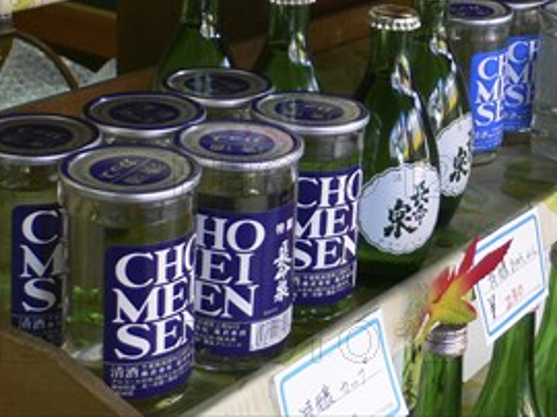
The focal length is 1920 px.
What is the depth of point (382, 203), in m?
1.210
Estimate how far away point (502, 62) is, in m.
1.378
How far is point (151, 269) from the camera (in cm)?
100.8
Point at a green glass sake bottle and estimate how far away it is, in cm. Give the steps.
Pixel: (395, 155)
Edge pixels: (392, 5), (397, 279)
Size in pixels = √((397 - 392)² + (279 - 5)²) = 274 px
True size ≈ 17.6 cm
Depth = focal length × true size / size in pixels = 1920 × 17.6 / 274 = 123.3 cm
